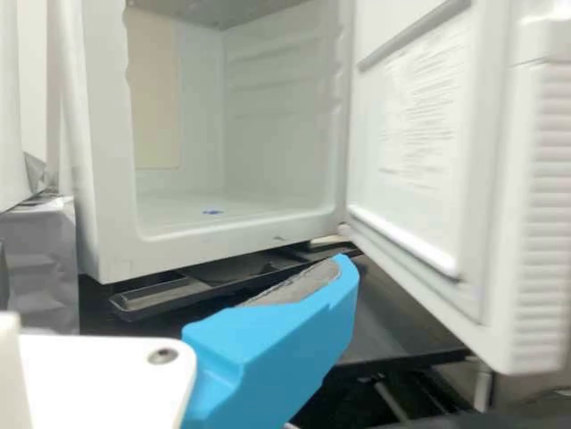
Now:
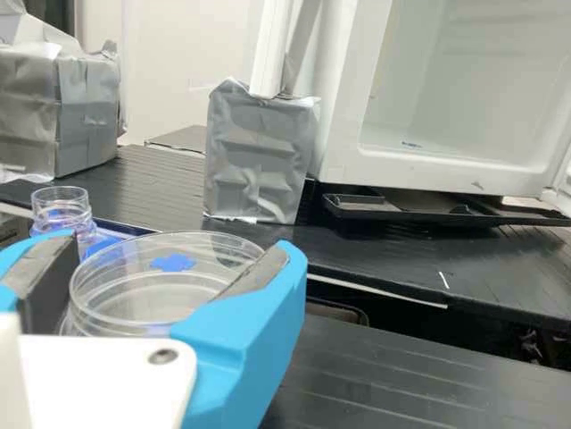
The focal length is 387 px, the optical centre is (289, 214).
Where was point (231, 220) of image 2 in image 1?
out of view
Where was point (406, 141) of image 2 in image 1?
[209, 209]
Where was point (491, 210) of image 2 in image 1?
[302, 256]
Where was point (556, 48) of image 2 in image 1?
[313, 104]
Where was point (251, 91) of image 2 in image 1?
out of view
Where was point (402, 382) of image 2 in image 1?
out of view
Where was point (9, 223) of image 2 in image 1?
out of view
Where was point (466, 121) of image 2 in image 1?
[266, 175]
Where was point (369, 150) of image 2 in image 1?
[155, 235]
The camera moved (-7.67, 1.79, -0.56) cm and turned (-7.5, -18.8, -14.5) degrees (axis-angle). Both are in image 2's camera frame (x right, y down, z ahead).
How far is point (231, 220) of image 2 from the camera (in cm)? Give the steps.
In image 1: out of view, so can't triangulate
Depth ≈ 36.3 cm
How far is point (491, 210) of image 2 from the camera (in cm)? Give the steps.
In image 1: (302, 256)
Lens distortion: small
Without the rotation = (302, 256) rotated by (7.5, 18.8, 14.5) degrees = (428, 225)
Parallax in x = 428 - 491 = -63 px
Pixels from centre = 428 - 289 = 139 px
Depth = (focal length * move right - pixels from centre * move ahead) / parallax = (387 * (-7.67) - 139 * (-0.56)) / (-63) = (-2968.29 - (-77.84)) / (-63) = -2890.45 / (-63) = 45.9 cm
